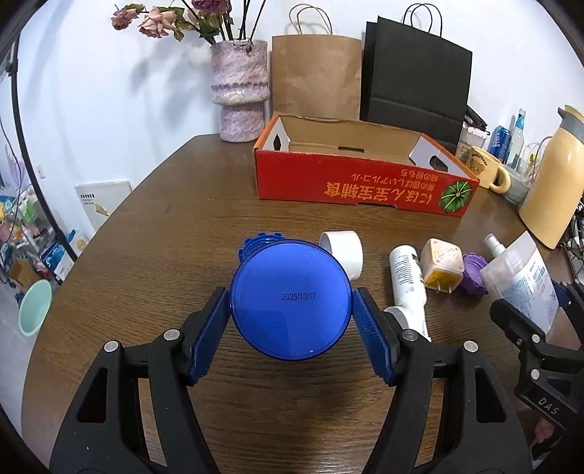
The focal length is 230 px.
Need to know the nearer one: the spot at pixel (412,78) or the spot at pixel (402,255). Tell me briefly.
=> The spot at pixel (402,255) is closer.
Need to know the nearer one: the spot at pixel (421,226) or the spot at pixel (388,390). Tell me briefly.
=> The spot at pixel (388,390) is closer.
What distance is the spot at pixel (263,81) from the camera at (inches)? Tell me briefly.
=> I'd say 15.5 inches.
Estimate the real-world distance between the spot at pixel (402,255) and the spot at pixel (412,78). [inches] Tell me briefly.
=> About 16.1 inches apart.
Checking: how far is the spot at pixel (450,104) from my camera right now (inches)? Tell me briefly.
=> Roughly 13.9 inches from the viewpoint.
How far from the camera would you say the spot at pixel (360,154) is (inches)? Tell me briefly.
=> The depth is 17.1 inches.
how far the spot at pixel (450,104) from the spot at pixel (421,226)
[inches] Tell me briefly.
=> I'd say 14.1 inches.
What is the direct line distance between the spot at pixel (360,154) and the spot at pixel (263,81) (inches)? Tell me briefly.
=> Around 10.1 inches, point to point.
